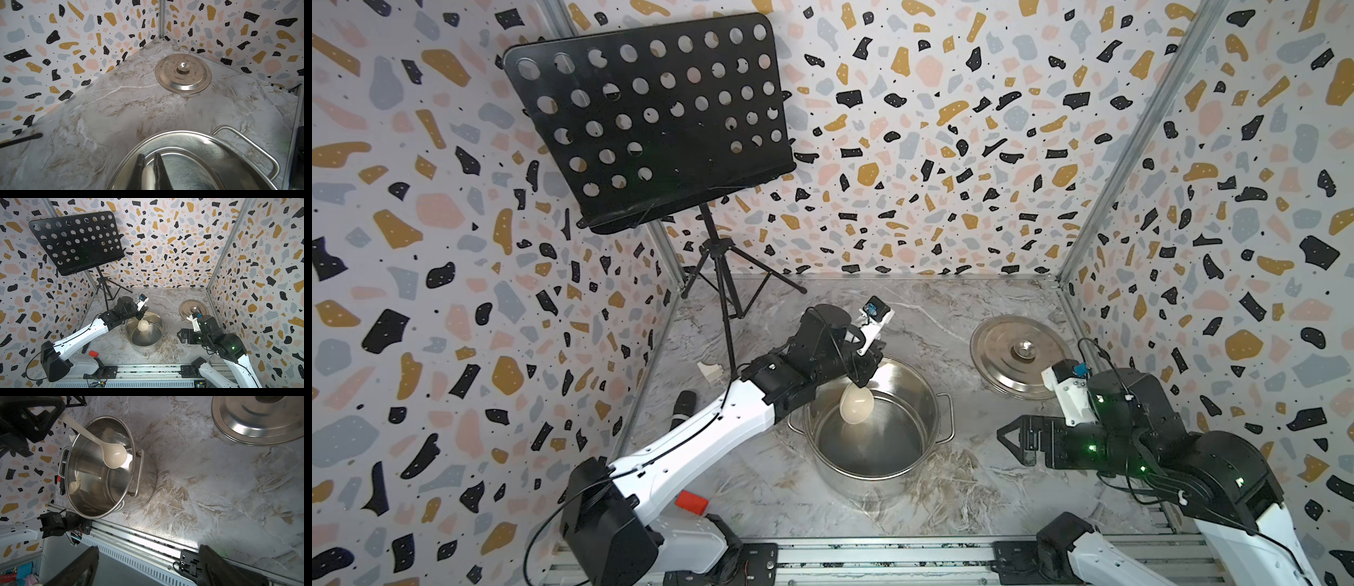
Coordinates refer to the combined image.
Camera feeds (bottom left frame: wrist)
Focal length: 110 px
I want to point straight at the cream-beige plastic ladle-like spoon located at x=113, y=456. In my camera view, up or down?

Up, as the camera sees it.

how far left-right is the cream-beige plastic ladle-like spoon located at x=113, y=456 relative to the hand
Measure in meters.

Best guess: 0.113 meters left.

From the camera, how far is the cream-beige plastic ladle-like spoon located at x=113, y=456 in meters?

I'd say 0.323 meters.

